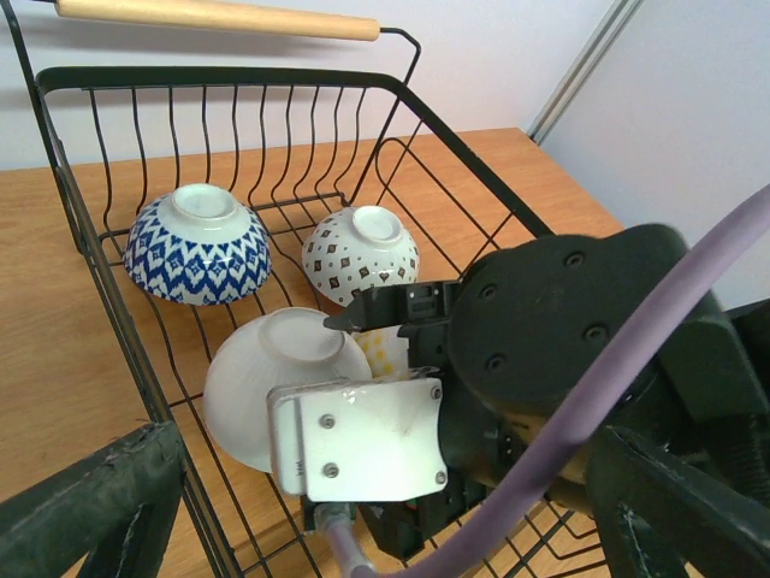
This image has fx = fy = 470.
the white bowl seen at (x=284, y=348) side relative to gripper (left/right): Left.
measured depth of the white bowl seen at (x=284, y=348): 28.7 cm.
